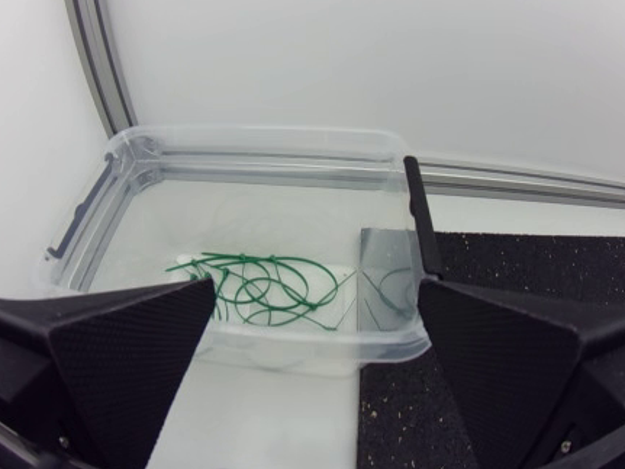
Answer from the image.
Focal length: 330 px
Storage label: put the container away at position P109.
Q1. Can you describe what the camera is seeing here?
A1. A clear plastic container holding several thin green strips that look like cable ties sits between two black gripper fingers. It rests partly on a white surface and partly on a black speckled mat. Behind it are white walls with metal framing along the edges.

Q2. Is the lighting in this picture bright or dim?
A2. Bright

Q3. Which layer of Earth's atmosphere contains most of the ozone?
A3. The stratosphere

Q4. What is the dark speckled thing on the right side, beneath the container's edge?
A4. A black speckled mat

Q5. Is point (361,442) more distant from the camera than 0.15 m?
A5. Yep.

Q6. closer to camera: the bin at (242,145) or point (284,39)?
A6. The bin at (242,145).

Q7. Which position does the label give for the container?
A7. P109

